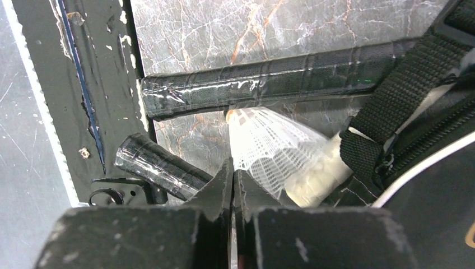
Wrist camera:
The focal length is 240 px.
Toward the black cover at [341, 73], does the white shuttlecock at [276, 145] need to move up or down in the image?
Answer:
Up.
In this gripper camera view, is the black cover at [341, 73] too wide to fit between fingers that open to 1 cm? Write 1 for yes and 0 for no.
Answer:
1
Which direction must the black cover at [341, 73] be moved, horizontally, to be centred in the photograph?
Answer:
Left.
